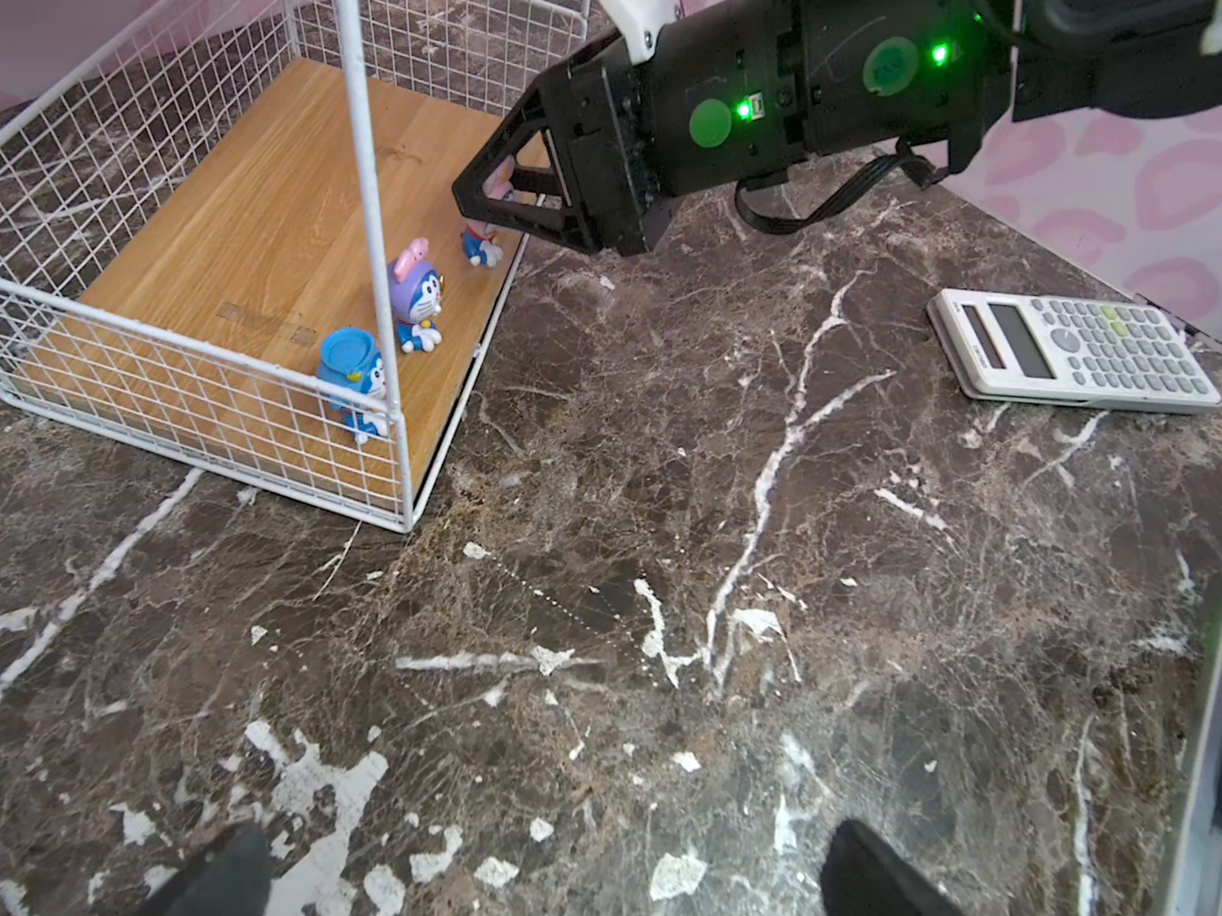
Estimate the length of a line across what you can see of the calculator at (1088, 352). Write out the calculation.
Real size ≈ 17.1 cm
Edges: (941, 341), (1196, 361)
Apparent size = √((1196 − 941)² + (361 − 341)²) = 256 px
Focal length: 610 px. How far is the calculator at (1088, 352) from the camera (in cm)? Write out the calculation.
Distance from the camera = focal length × real size ÷ apparent size = 610 × 17.1 ÷ 256 = 40.7 cm
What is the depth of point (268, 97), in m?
0.397
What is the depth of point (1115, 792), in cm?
26.9
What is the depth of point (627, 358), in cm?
35.1
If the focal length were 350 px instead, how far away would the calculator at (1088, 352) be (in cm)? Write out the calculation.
Distance from the camera = focal length × real size ÷ apparent size = 350 × 17.1 ÷ 256 = 23.4 cm
